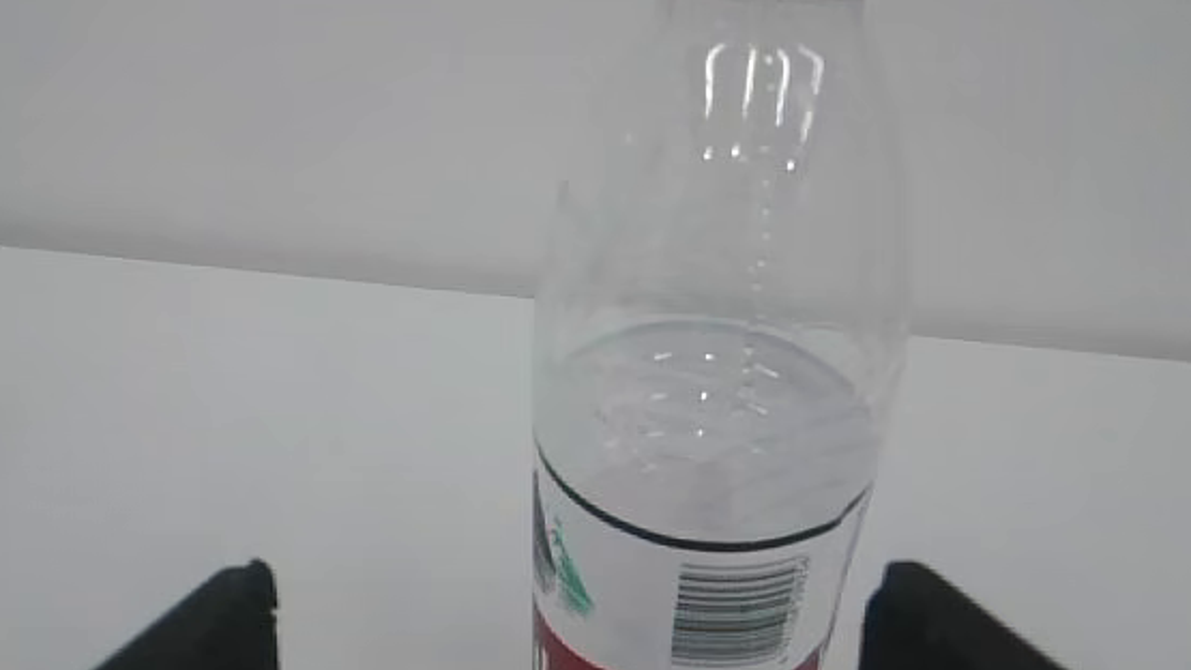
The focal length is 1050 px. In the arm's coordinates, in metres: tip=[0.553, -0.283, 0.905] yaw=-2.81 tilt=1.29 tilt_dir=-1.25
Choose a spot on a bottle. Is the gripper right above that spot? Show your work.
Bottle: pixel (717, 445)
Where the gripper would land: below the picture
Gap right in the picture ≈ 0.026 m
Gap up in the picture ≈ 0.043 m
Picture right, in the arm's axes = (cos(yaw), sin(yaw)) = (cos(-2.81), sin(-2.81)) = (-0.946, -0.326)
Picture up, in the arm's axes = (-sin(yaw), cos(yaw)) = (0.326, -0.946)
Move = gap right × picture right + gap up × picture up = 0.026 × (-0.946, -0.326) + 0.043 × (0.326, -0.946) = (-0.011, -0.049) m
Target = tip + move = (0.553, -0.283) + (-0.011, -0.049) = (0.542, -0.332) m
Length of the move = √((-0.011)² + (-0.049)²) = 0.050 m
Lined up (within 0.02 m)? 0.050 ≥ 0.02, so no
